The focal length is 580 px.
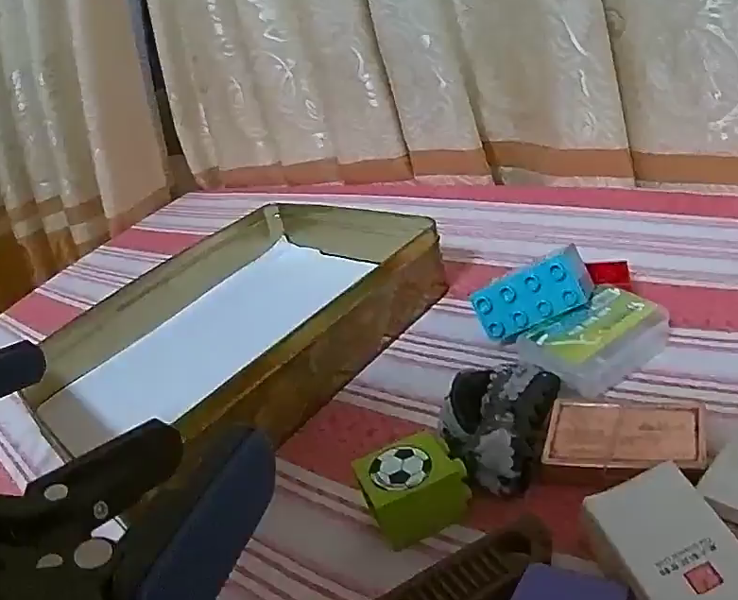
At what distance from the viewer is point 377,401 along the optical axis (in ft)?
1.081

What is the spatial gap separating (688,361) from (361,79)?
0.459 metres

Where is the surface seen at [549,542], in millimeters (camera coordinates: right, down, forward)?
(65, 95, 203)

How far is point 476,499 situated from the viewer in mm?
249

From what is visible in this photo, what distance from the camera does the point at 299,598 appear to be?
0.224 meters

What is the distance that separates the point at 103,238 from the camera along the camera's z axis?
3.051ft

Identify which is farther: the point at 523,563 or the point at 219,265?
the point at 219,265

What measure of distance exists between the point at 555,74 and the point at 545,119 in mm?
51

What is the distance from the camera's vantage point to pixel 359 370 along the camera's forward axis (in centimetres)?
35.9

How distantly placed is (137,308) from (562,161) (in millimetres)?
418

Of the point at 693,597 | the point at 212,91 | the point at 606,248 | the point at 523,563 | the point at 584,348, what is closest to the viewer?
the point at 693,597

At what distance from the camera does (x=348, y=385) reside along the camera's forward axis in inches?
13.80

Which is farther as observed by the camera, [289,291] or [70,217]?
[70,217]

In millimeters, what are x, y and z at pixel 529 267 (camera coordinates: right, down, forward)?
(88, -18, 312)

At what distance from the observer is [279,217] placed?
20.68 inches

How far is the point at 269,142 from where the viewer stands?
28.89 inches

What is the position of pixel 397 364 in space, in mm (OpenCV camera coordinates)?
(17, 40, 358)

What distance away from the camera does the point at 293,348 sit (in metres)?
0.314

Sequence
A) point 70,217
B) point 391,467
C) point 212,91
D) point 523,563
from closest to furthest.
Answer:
point 523,563, point 391,467, point 212,91, point 70,217

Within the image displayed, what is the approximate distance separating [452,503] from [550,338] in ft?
0.365

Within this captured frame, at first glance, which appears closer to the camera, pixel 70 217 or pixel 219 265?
pixel 219 265

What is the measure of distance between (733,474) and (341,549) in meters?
0.170

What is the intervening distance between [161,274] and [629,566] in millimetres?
399
